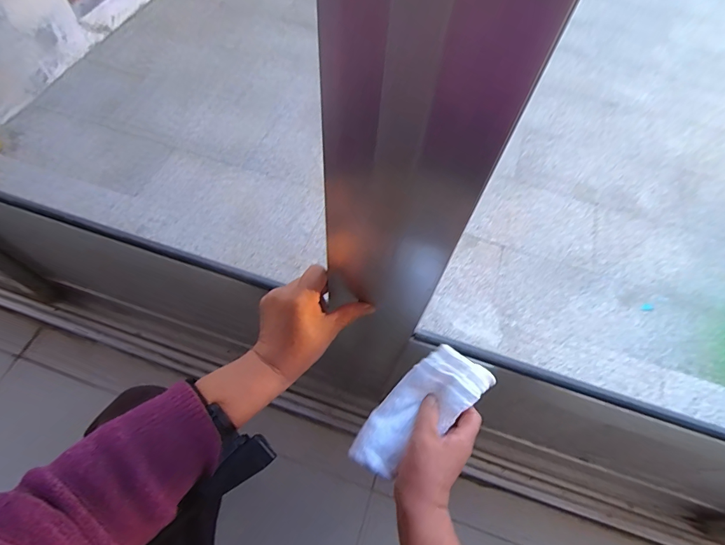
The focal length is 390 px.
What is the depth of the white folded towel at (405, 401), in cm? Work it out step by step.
Edges: (363, 466), (469, 360)
Physical size: about 16.6 cm
Size in pixels = sqrt((469 - 363)^2 + (466 - 360)^2) = 150 px
Depth = focal length * physical size / size in pixels = 390 * 16.6 / 150 = 43.2 cm
